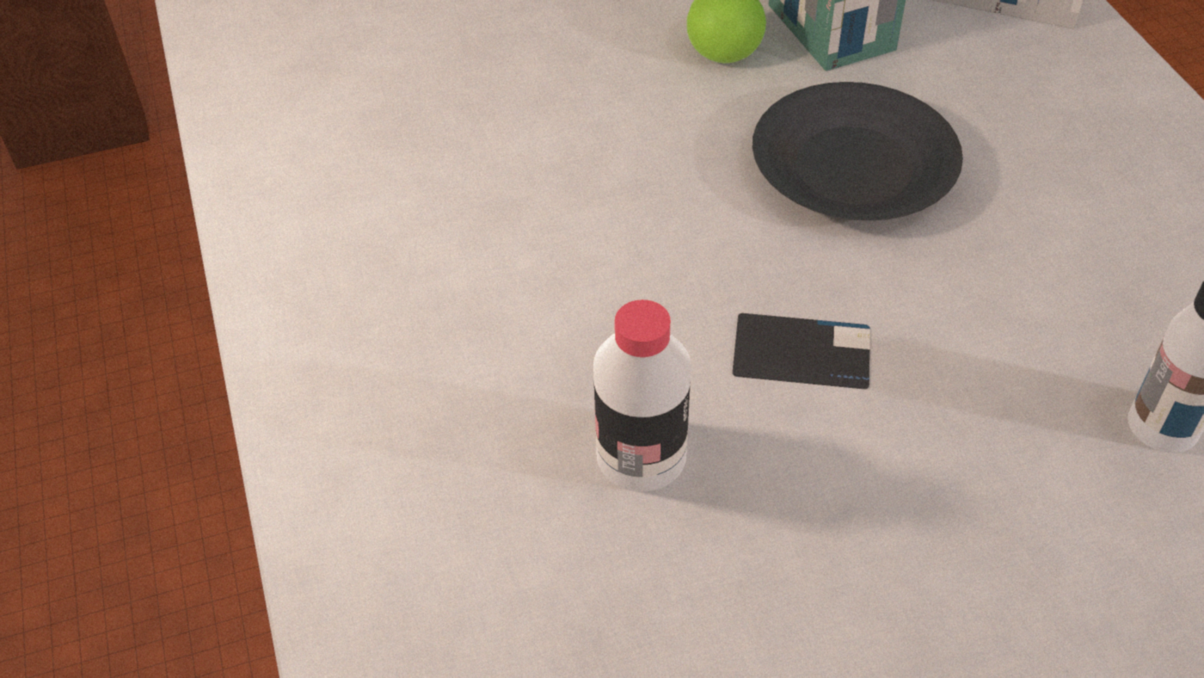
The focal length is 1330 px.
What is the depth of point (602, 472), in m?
0.793
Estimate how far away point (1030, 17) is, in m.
1.073
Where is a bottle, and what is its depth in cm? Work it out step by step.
Position in the image: (641, 399)
Opposite edges: (594, 395), (689, 395)
Size in pixels = 689 - 594 = 95 px
Physical size ≈ 5.2 cm
Depth = focal length * physical size / size in pixels = 1330 * 5.2 / 95 = 72.8 cm
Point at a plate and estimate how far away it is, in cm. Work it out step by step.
Position in the image: (857, 151)
Opposite edges: (753, 151), (961, 151)
Size in pixels = 961 - 753 = 208 px
Physical size ≈ 14.8 cm
Depth = focal length * physical size / size in pixels = 1330 * 14.8 / 208 = 94.6 cm
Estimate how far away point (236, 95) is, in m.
1.031
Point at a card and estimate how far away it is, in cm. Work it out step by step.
Position in the image: (802, 351)
Opposite edges: (735, 344), (869, 357)
Size in pixels = sqrt((869 - 735)^2 + (357 - 344)^2) = 135 px
Physical size ≈ 8.5 cm
Depth = focal length * physical size / size in pixels = 1330 * 8.5 / 135 = 83.7 cm
